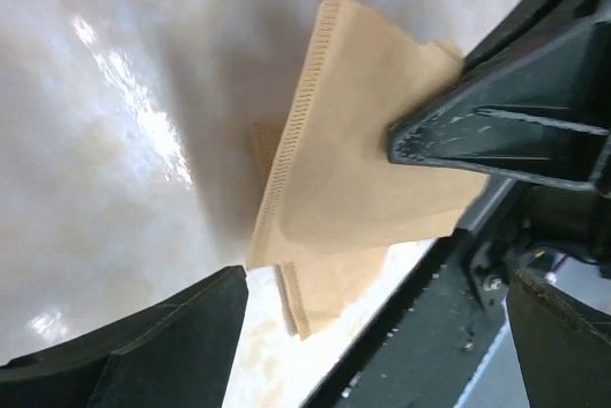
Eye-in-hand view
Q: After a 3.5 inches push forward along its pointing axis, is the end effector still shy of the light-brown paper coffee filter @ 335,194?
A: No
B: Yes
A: A: No
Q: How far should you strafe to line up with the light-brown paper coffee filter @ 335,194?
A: 0.6 inches left.
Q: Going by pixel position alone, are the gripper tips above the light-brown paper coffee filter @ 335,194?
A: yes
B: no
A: B: no
